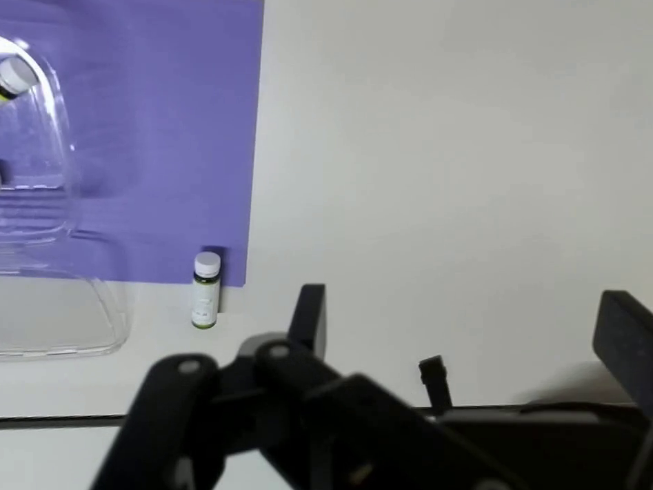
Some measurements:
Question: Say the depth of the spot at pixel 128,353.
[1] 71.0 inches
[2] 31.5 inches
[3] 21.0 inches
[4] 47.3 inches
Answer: [3]

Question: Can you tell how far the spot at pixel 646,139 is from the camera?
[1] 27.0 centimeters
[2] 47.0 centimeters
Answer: [2]

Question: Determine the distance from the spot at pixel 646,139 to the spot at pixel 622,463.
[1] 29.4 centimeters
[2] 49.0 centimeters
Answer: [2]

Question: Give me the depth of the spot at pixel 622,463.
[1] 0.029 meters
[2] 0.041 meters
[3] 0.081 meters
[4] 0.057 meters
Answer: [3]

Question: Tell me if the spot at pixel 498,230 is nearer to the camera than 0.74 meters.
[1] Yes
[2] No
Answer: [1]

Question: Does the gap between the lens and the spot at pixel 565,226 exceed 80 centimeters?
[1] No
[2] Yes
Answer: [1]

